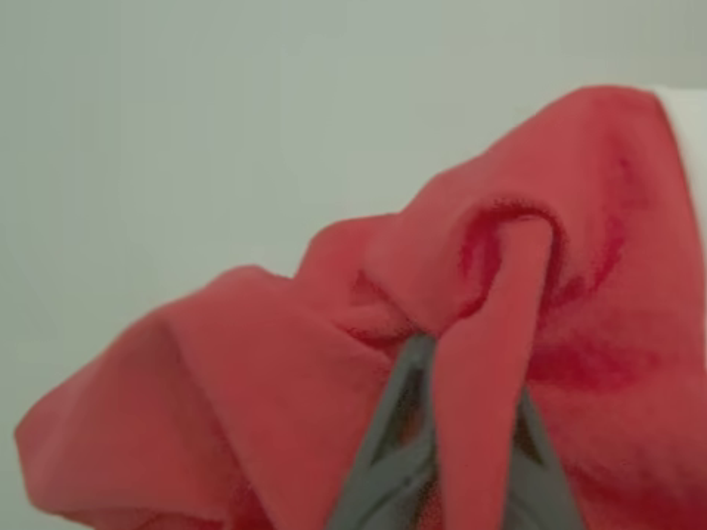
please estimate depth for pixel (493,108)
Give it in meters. That's 0.549 meters.
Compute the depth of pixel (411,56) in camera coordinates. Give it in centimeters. That's 50.9 centimeters.
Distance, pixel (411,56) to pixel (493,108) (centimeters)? It comes to 8.2 centimeters.
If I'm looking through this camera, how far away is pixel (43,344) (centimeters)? Roughly 44.4 centimeters.
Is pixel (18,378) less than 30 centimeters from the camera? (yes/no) No.
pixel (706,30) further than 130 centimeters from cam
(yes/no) No.
